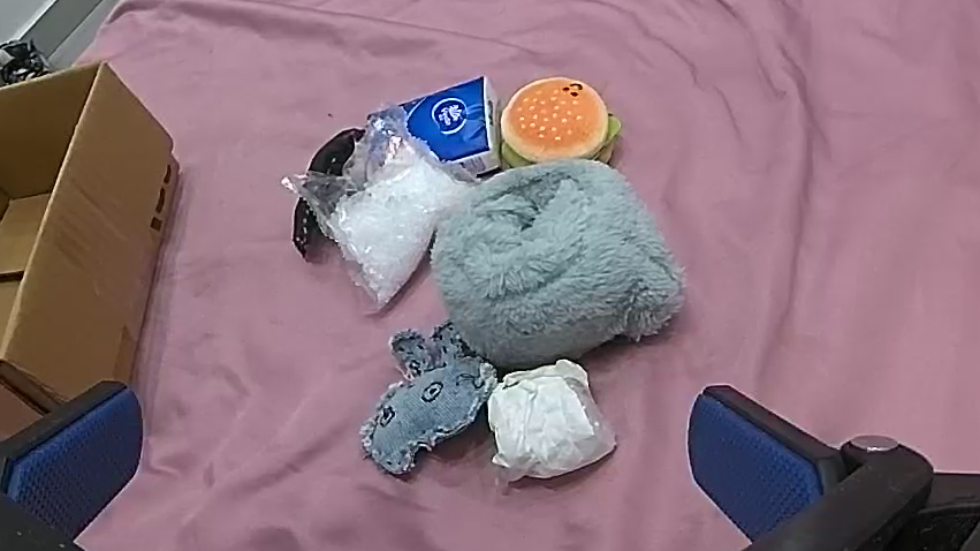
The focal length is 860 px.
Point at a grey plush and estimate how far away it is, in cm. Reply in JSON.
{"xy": [551, 262], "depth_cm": 32.3}
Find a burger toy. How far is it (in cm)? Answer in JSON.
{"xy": [551, 117], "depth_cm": 42.3}
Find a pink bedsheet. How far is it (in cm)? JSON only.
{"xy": [973, 189], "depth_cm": 34.8}
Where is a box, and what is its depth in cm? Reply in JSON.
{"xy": [14, 189], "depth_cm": 57.2}
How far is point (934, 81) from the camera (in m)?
0.392
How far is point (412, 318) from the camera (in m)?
0.413
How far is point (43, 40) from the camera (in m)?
1.628
